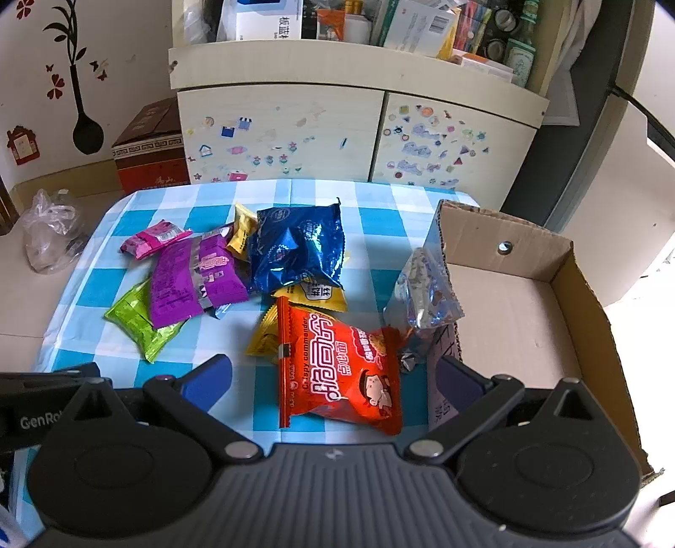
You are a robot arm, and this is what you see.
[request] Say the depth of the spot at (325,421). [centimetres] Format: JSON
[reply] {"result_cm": 22.2}
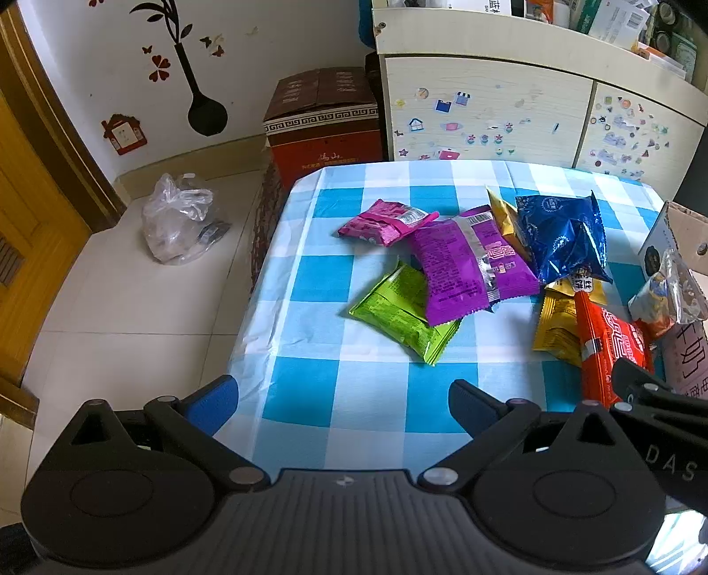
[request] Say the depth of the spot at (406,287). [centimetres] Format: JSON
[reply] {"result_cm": 26.9}
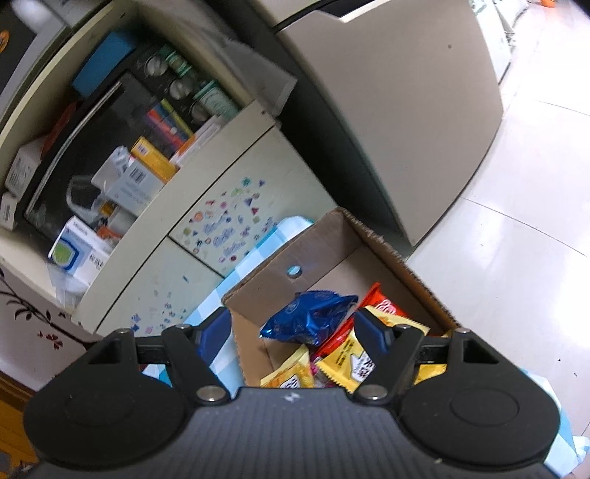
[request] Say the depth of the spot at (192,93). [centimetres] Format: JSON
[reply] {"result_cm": 41.8}
